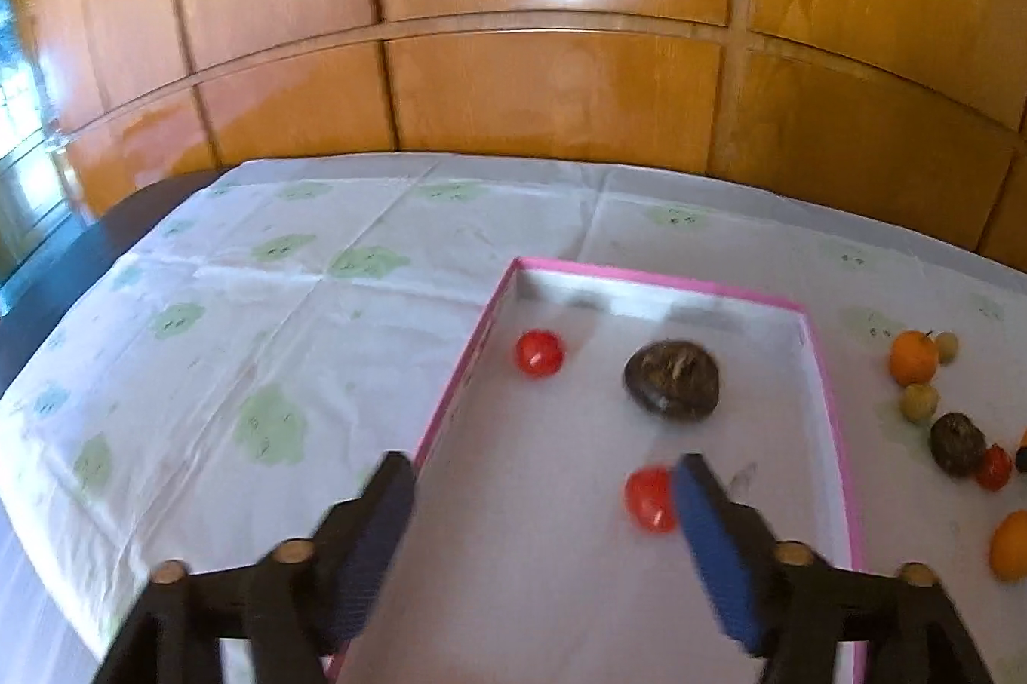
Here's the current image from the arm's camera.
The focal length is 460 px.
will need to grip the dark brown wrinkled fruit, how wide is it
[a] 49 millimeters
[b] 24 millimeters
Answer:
[a]
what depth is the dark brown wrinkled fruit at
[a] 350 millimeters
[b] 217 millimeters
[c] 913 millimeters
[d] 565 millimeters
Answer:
[b]
